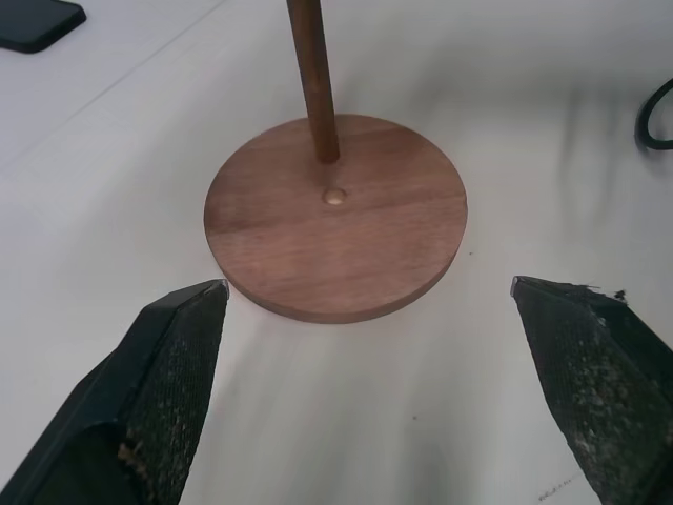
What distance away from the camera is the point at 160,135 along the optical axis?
0.279 metres

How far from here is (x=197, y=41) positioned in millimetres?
350

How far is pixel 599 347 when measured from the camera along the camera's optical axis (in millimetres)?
69

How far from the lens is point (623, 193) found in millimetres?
227

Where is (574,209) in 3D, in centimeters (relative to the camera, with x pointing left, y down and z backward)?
(-12.9, -2.4, -22.3)

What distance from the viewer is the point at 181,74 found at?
1.055 feet

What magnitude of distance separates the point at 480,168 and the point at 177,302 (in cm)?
20.9

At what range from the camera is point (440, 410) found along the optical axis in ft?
0.557

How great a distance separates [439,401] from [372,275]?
0.205 feet

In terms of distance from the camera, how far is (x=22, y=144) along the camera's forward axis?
28.5 centimetres

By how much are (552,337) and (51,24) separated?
0.464m

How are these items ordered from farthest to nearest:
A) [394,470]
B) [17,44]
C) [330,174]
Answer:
[17,44], [330,174], [394,470]

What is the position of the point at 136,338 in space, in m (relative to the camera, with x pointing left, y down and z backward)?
(0.033, 0.014, -0.069)

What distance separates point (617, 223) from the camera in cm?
21.6

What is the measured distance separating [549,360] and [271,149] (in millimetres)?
200

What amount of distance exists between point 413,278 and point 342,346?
0.150 feet

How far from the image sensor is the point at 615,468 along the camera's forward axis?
6.6cm

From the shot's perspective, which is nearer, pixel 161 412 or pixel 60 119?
pixel 161 412

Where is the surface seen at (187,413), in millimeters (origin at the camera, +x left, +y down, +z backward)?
(27, 29, -76)

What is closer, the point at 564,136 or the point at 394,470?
the point at 394,470

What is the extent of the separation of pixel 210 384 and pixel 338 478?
0.301 ft

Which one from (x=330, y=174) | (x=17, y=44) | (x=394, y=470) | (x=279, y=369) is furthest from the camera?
(x=17, y=44)

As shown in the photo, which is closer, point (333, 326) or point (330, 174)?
point (333, 326)
